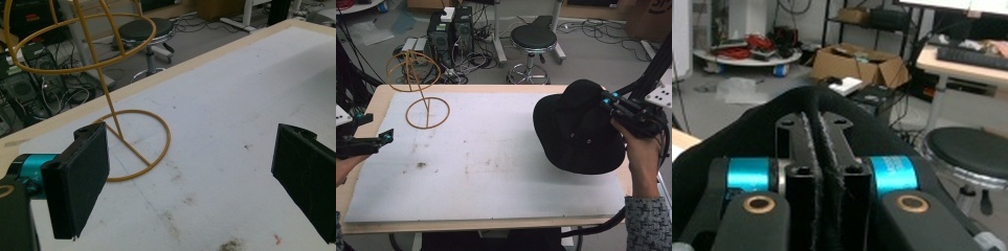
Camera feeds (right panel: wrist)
Of pixel (950, 24) and pixel (884, 37), the camera is farther from pixel (884, 37).
As far as I can tell, pixel (888, 49) is 337 cm from the camera.
Pixel (740, 222) has a depth from the camera of 6 cm.
The camera sees pixel (836, 74) at a depth of 284 cm.
Going straight from pixel (986, 35) to pixel (740, 222) covers 199 cm.
Out of pixel (986, 35) and pixel (848, 47), closest to the camera is pixel (986, 35).
The Euclidean distance from pixel (950, 24) to pixel (836, 74) measures 114 cm.
distance from pixel (848, 47) to pixel (888, 49) is roughly 37 cm
